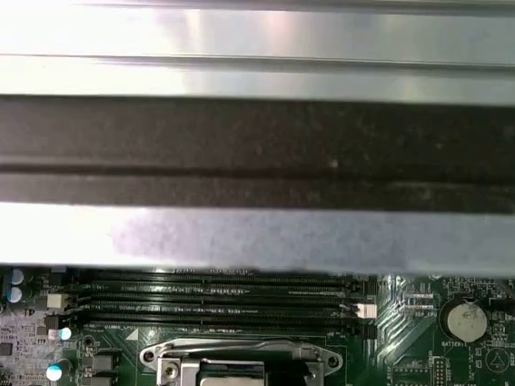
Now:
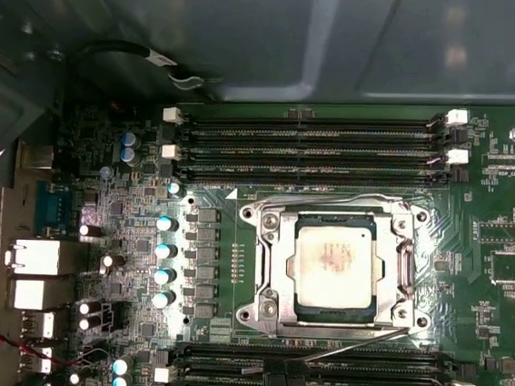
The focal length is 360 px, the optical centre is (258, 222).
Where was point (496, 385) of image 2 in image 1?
out of view
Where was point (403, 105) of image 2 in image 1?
hidden
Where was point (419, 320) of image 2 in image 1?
out of view
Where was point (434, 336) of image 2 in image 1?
out of view
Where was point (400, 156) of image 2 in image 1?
[311, 297]
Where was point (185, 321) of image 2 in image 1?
out of view
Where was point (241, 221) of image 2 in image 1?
[141, 364]
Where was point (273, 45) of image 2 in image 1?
hidden
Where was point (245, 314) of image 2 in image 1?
out of view
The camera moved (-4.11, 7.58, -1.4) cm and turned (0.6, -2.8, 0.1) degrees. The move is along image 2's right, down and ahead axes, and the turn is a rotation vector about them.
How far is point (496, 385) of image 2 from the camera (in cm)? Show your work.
Same point in image 1: out of view, so can't triangulate
Estimated depth ≈ 18.5 cm
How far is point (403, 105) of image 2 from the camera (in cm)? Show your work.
Same point in image 1: hidden, so can't triangulate
Estimated depth ≈ 19.8 cm
